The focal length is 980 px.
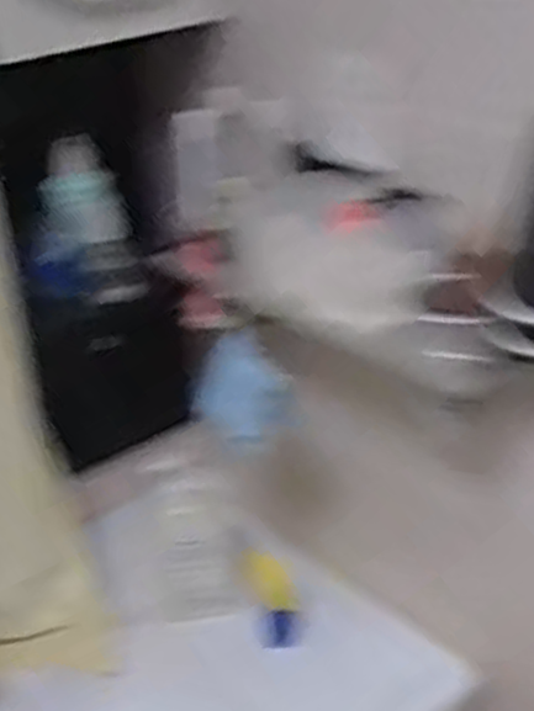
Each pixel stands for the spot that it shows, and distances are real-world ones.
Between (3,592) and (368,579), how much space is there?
398 millimetres

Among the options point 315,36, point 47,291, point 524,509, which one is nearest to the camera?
point 315,36

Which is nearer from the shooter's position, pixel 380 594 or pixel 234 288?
pixel 234 288

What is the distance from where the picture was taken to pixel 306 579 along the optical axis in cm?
106.6

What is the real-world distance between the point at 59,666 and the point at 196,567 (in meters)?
0.187

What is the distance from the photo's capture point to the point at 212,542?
1.053m

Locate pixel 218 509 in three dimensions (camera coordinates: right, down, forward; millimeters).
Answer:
(-51, 165, 1038)

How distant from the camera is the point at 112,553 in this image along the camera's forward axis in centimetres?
104.4

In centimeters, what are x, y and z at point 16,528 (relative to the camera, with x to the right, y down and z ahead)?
(-23.3, 16.1, 91.1)

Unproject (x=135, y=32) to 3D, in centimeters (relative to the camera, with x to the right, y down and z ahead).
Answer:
(-10.8, -26.5, 83.9)

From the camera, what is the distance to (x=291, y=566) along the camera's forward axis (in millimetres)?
1069

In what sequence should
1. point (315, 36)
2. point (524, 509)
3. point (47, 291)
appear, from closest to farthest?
1. point (315, 36)
2. point (47, 291)
3. point (524, 509)

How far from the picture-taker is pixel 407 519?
41.45 inches

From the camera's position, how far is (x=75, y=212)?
92.3cm

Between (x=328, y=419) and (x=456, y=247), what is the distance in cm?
29.4

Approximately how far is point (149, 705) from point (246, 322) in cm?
46.1

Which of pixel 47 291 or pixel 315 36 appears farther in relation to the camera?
pixel 47 291

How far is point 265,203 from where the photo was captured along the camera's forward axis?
2.869 feet

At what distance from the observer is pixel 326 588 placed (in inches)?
42.07

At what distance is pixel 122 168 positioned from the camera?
0.890 meters

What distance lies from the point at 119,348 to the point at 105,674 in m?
0.364

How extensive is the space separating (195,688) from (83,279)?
18.49 inches
